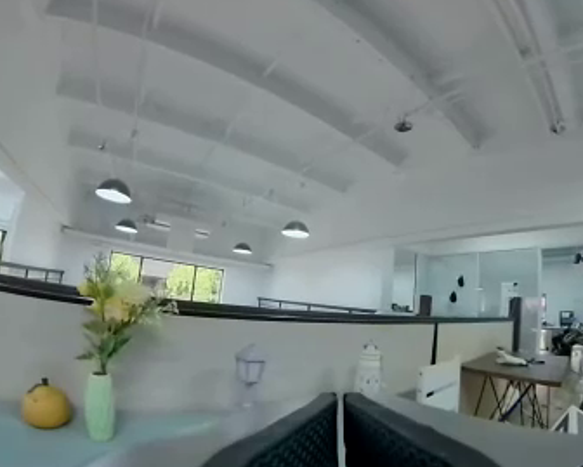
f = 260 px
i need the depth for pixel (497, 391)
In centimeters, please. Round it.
112 cm

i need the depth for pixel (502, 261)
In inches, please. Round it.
144 in

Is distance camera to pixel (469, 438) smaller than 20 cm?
no

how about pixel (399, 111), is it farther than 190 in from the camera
no

